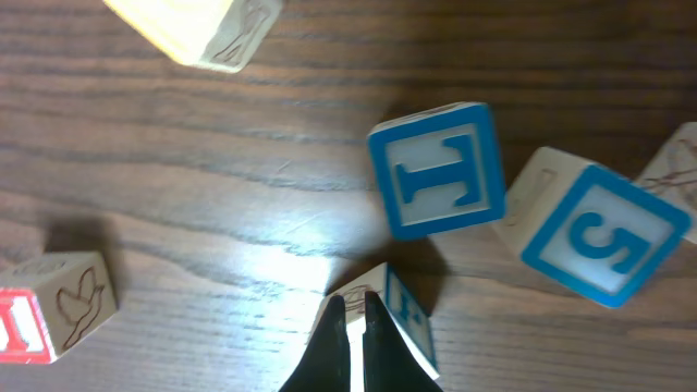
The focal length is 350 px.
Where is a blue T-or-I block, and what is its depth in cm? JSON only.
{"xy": [433, 147], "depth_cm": 8.8}
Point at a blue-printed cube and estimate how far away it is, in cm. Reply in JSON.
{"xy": [591, 230], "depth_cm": 8.8}
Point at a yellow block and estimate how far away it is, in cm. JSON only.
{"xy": [209, 32], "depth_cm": 8.9}
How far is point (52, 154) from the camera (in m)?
0.14
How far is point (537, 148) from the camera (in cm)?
11.3
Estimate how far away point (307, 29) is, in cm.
11.4
